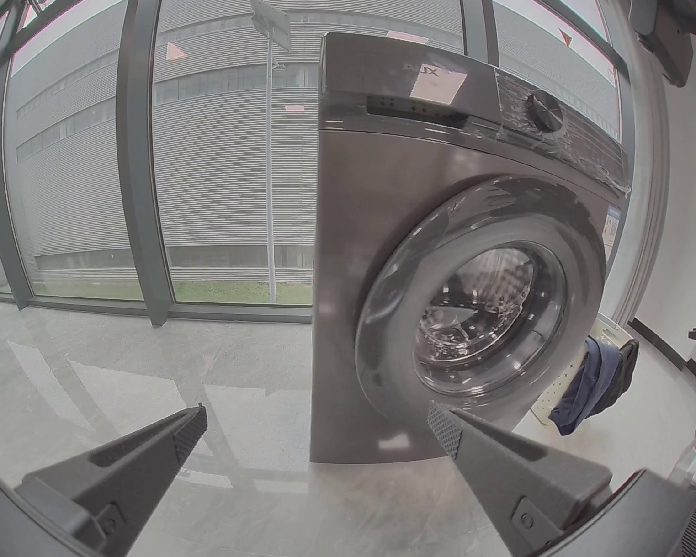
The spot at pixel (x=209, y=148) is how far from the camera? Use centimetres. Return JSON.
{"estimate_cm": 83.1}

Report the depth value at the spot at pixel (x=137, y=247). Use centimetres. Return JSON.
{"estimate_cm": 79.5}

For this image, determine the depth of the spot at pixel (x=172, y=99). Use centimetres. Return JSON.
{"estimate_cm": 71.2}

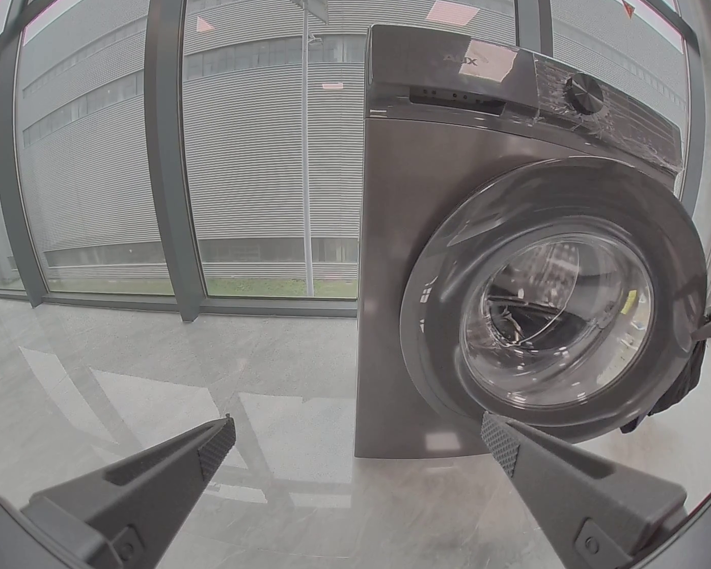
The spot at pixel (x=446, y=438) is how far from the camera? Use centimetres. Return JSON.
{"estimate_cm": 54.0}

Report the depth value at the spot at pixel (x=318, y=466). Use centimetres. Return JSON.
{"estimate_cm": 57.4}

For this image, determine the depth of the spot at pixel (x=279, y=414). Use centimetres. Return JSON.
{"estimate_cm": 71.7}

